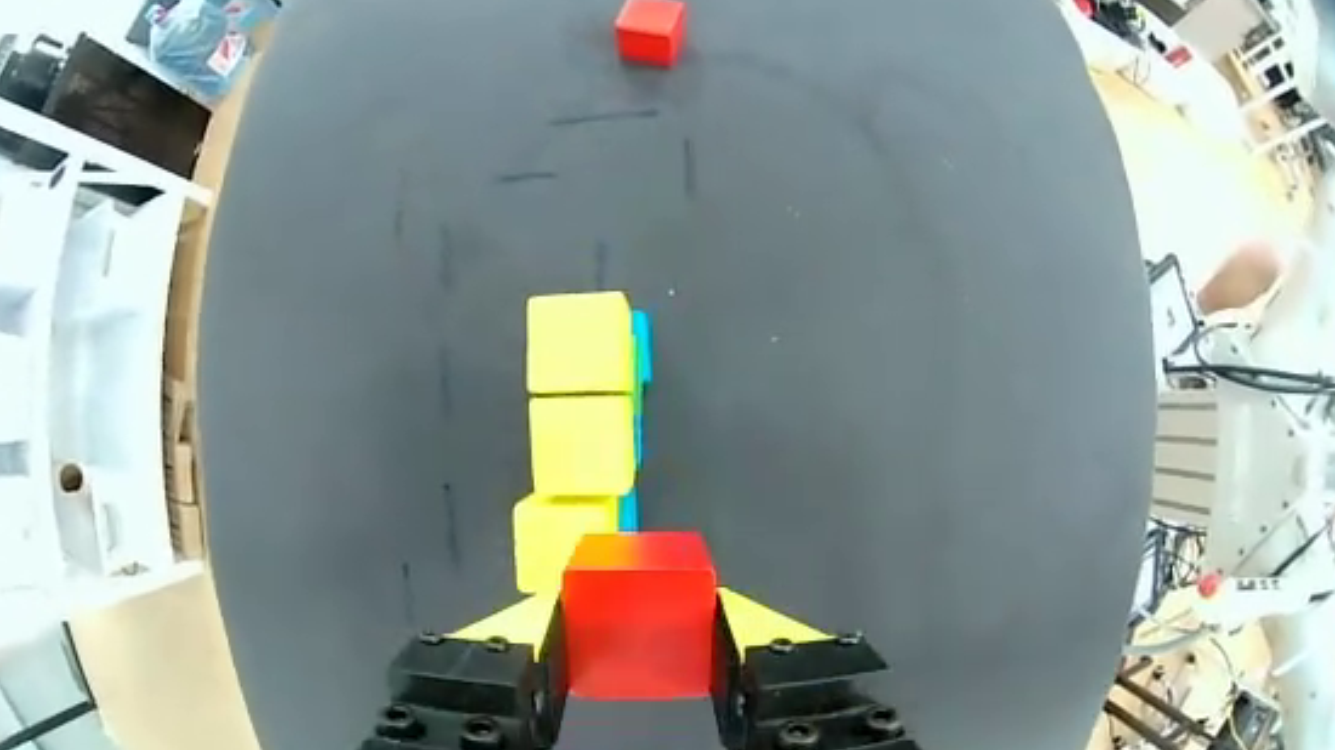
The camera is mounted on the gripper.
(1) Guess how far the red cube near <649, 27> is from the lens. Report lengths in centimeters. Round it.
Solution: The red cube near <649, 27> appears at a camera distance of 22 cm.
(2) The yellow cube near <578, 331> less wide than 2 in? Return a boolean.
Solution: True
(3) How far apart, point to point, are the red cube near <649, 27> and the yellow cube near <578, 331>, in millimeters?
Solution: Taking depth into account, the red cube near <649, 27> and the yellow cube near <578, 331> are 185 mm apart.
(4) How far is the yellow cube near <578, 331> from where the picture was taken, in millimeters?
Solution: From where the picture was taken, the yellow cube near <578, 331> is about 157 mm away.
